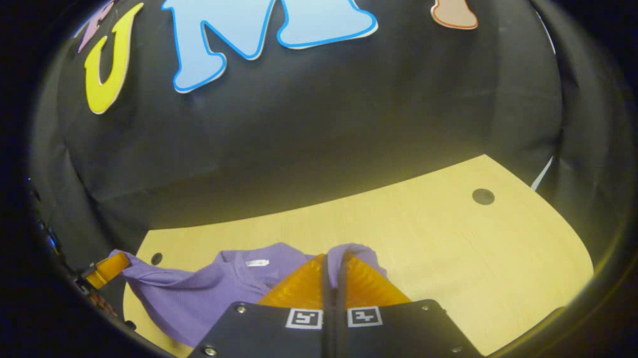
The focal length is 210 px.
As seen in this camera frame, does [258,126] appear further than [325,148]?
No

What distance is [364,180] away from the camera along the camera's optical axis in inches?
17.18

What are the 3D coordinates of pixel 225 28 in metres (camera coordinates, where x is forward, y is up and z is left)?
(0.217, 0.276, 0.163)

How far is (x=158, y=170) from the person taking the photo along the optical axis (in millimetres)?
386

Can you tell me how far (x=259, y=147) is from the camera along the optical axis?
14.26 inches

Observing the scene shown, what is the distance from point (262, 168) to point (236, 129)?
0.102 m

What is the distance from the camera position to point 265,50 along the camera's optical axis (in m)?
0.249

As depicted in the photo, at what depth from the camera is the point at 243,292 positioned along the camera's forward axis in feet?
0.945

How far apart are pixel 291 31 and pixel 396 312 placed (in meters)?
0.363

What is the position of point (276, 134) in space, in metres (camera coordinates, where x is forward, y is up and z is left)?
(0.347, 0.089, 0.077)

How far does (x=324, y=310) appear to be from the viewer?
0.073 meters

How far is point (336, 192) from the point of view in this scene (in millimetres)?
451

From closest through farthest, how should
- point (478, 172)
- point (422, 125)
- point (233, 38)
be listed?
1. point (233, 38)
2. point (422, 125)
3. point (478, 172)

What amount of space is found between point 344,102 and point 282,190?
244mm

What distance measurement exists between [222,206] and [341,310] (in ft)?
1.491

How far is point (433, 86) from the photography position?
0.303 m

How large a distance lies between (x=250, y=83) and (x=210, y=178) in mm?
245

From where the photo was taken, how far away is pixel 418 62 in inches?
10.64

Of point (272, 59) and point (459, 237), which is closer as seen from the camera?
point (272, 59)

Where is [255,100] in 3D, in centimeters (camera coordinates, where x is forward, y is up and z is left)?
(30.3, 14.7, 10.9)

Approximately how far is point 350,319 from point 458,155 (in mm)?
510

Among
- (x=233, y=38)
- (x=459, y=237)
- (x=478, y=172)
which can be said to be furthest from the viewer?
(x=478, y=172)

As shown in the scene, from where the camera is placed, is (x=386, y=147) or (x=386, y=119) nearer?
(x=386, y=119)
